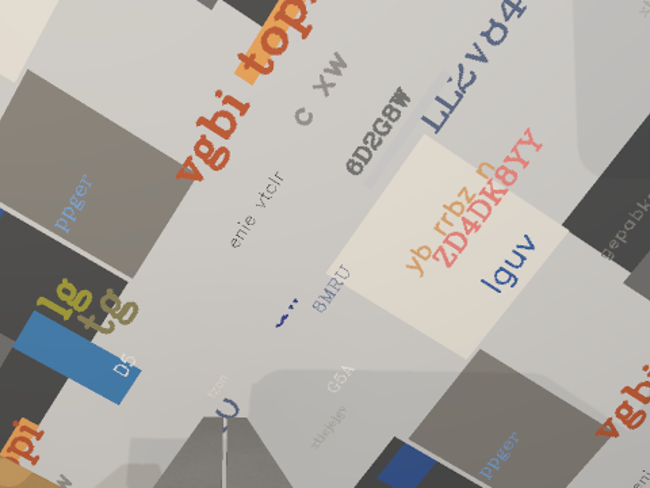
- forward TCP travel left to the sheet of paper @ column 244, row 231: 1 in.
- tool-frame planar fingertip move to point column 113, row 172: 1 in to the left, 2 in up.
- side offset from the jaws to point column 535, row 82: 3 in to the right.
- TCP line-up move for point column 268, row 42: 0 in to the right, 3 in up.
